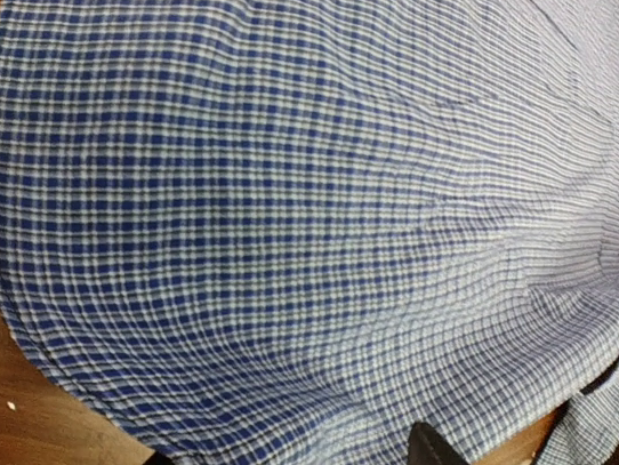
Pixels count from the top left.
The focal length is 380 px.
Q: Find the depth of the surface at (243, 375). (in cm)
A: 12.7
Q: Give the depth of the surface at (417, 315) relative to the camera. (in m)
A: 0.186
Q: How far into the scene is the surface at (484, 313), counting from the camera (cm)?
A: 21.6
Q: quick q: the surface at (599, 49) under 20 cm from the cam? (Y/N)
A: N
